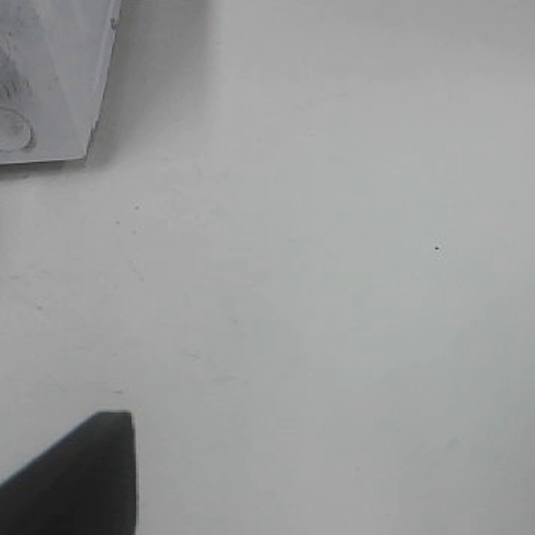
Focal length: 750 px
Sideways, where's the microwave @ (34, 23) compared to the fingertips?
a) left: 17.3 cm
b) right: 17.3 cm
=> a) left: 17.3 cm
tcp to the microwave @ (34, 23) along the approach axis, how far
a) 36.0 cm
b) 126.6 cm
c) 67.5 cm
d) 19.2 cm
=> a) 36.0 cm
